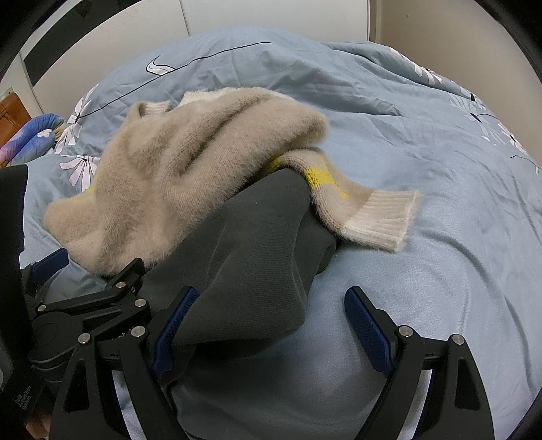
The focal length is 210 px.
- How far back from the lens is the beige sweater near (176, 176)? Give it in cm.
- 12.7 cm
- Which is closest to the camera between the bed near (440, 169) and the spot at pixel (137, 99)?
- the bed near (440, 169)
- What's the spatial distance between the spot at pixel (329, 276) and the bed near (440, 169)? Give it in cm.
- 18.2 cm
